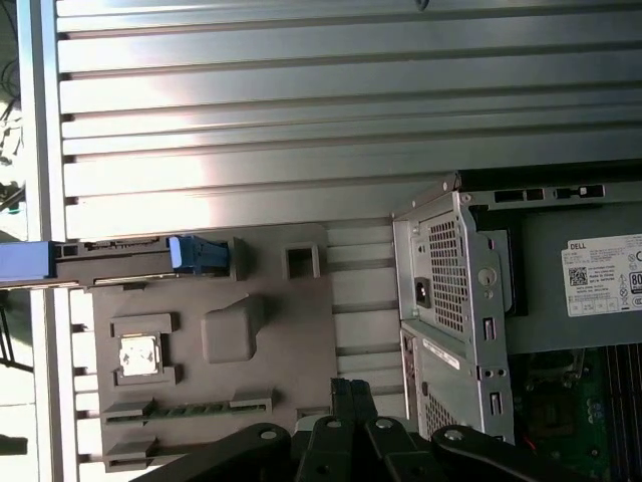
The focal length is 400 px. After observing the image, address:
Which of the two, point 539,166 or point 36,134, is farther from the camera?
point 36,134

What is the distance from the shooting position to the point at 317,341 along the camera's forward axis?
369 mm

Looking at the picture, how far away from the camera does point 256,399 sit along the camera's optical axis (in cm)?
34.3

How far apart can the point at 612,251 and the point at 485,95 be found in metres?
0.223

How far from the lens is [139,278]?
229 millimetres

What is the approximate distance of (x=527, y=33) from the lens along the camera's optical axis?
39.0 centimetres

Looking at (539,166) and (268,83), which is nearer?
(539,166)

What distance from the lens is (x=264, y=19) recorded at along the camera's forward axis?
1.256ft

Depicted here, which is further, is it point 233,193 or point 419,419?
point 233,193

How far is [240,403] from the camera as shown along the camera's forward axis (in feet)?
1.121

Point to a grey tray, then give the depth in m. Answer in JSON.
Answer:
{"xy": [301, 330], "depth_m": 0.368}

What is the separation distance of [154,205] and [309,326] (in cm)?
18.5

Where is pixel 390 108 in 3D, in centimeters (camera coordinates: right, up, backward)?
(6.7, 13.3, -38.4)

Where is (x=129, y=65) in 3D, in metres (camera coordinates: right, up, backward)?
(-0.184, 0.174, -0.378)

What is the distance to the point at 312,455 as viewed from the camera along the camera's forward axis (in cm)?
8.9

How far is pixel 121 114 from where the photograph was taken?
1.236 feet

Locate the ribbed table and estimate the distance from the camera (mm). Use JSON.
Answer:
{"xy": [301, 99], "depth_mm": 382}

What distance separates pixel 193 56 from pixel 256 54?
0.061m

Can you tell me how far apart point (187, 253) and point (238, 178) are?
6.94 inches
